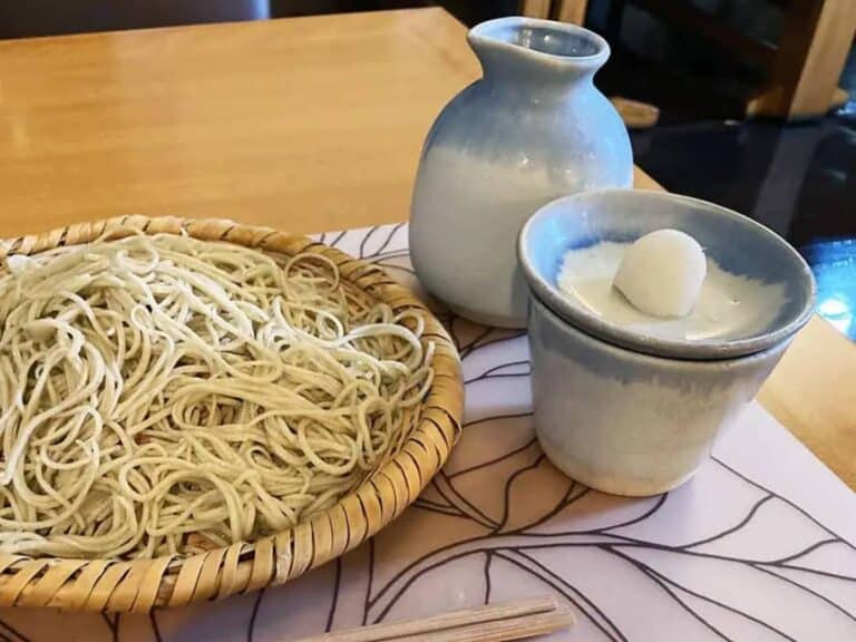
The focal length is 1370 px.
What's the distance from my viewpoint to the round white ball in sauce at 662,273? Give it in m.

0.444

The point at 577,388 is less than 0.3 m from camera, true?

No

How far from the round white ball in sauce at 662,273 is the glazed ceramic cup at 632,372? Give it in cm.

3.9

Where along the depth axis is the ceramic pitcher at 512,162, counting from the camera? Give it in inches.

19.8

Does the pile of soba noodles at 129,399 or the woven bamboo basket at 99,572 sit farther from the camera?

pile of soba noodles

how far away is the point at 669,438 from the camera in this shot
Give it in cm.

44.0

